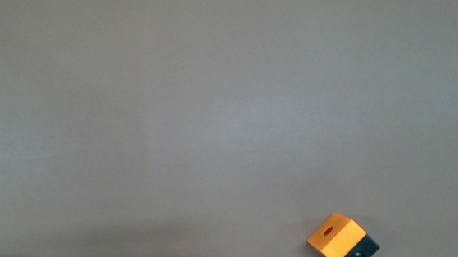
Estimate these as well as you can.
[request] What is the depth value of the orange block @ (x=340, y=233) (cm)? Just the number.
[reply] 50.0
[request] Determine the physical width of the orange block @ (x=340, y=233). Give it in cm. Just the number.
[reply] 7.1
